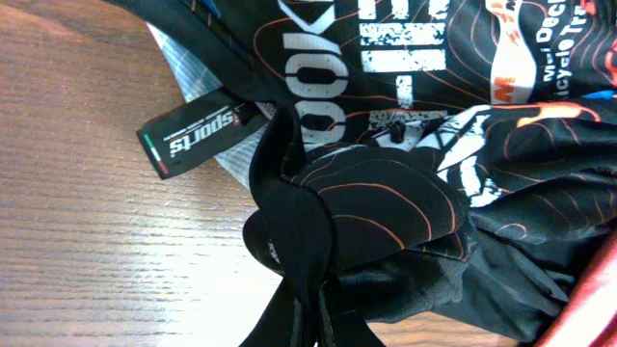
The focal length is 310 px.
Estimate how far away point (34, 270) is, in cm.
14.0
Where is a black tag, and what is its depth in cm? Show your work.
Pixel: (193, 140)
Endpoints: (147, 156), (254, 103)
Apparent size = √((254 − 147)² + (156 − 103)²) = 119 px
Actual size ≈ 5.4 cm
Distance from the camera = focal length × actual size ÷ apparent size = 310 × 5.4 ÷ 119 = 14.1 cm
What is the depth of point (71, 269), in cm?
14.3
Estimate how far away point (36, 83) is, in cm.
13.2
